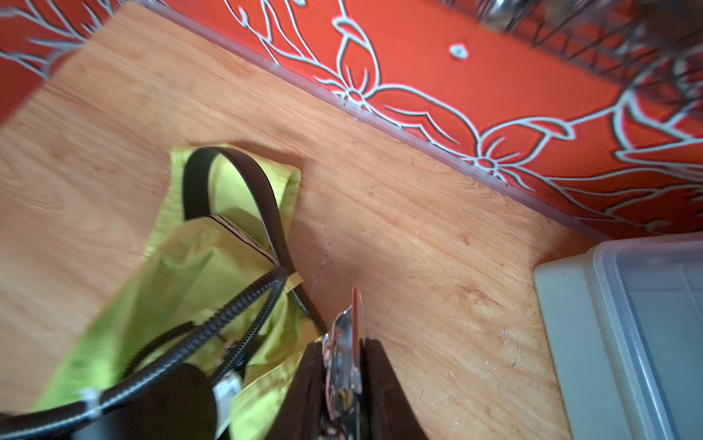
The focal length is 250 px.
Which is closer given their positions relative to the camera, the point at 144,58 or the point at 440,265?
the point at 440,265

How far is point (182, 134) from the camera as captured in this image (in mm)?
391

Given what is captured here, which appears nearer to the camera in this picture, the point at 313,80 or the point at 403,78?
the point at 403,78

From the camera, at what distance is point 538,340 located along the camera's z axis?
12.60 inches

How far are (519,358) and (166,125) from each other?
23.63 inches

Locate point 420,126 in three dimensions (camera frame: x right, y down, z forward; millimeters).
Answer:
(117, -131, 383)

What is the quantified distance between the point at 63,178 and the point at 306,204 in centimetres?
36.8

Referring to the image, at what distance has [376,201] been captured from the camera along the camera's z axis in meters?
0.369

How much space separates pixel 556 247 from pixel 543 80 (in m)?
0.225

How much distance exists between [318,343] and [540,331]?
375mm

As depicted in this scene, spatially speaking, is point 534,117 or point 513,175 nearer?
point 534,117

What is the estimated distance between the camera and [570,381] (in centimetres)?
28.2

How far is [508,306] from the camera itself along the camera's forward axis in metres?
0.331

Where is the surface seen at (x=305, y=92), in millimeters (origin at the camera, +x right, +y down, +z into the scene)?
(-67, -194, 414)

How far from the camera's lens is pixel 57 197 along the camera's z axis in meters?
0.362

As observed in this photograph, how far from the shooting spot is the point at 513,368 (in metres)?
0.312

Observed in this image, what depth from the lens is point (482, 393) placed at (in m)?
0.305
